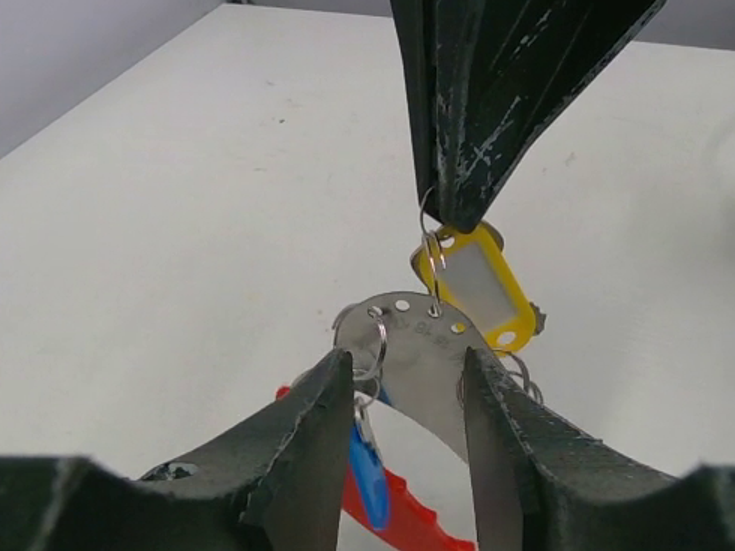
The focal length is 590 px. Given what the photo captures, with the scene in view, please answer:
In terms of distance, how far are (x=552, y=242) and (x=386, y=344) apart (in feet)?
0.897

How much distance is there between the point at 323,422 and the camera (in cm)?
10.0

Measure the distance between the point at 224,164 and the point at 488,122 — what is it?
0.436 metres

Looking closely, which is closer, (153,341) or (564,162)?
(153,341)

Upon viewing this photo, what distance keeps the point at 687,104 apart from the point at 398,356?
0.448 metres

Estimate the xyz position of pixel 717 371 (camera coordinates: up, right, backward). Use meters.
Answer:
(-0.054, 0.197, -0.314)

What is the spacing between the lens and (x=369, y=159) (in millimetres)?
507

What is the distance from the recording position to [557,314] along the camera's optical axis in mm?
361

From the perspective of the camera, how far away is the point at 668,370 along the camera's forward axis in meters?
0.320

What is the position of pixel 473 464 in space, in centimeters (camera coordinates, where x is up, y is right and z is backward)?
(-3.9, 2.2, -12.0)

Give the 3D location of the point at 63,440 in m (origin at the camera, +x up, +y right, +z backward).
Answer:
(-0.101, -0.184, -0.367)

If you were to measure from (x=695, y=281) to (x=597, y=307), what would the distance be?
2.58 inches

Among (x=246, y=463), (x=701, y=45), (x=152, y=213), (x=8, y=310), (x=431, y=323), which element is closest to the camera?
(x=246, y=463)

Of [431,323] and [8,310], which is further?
[8,310]

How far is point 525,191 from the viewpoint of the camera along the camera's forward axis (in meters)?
0.444

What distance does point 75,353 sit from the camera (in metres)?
0.414

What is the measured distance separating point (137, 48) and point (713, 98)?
2.110 feet

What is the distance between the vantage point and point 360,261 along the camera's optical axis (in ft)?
1.391

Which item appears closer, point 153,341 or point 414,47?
point 414,47

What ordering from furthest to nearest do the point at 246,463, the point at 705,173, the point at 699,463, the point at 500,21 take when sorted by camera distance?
the point at 705,173
the point at 699,463
the point at 500,21
the point at 246,463

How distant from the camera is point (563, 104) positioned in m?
0.145

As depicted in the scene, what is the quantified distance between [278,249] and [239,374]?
11.0 centimetres

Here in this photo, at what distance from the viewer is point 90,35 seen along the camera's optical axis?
68.9 centimetres
